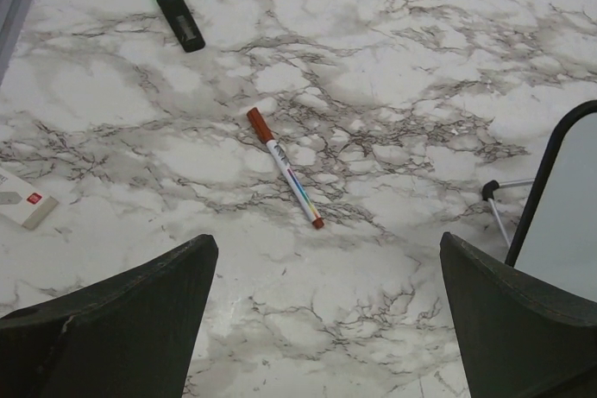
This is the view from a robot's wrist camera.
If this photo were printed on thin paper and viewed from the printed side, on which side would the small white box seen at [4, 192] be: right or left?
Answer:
Left
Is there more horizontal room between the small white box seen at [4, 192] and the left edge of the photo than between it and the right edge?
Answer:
No
